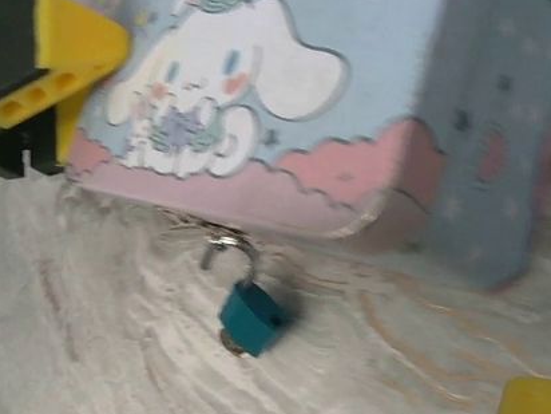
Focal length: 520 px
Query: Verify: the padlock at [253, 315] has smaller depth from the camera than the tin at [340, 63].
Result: No
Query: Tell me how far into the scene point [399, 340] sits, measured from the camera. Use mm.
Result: About 174mm
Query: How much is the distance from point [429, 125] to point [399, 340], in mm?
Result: About 89mm
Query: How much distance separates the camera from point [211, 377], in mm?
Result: About 230mm
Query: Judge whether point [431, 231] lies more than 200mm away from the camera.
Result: No
